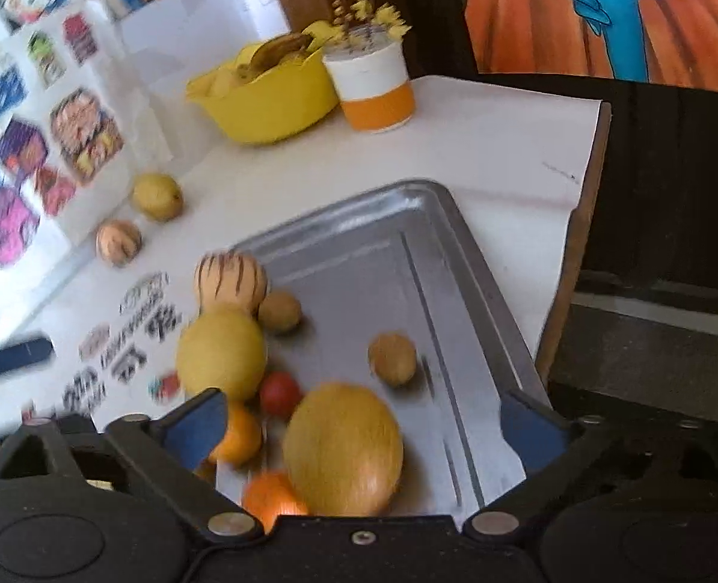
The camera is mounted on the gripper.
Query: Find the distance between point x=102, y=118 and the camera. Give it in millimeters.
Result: roughly 446 mm
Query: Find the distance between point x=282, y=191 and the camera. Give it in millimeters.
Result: roughly 447 mm
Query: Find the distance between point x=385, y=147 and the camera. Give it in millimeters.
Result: roughly 446 mm
